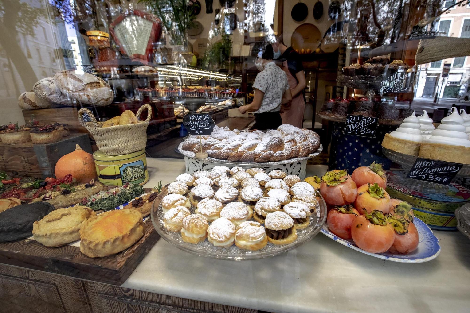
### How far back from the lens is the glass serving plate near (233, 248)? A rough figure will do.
17 inches

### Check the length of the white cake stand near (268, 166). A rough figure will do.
15 inches

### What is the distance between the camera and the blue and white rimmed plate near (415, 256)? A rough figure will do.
17 inches

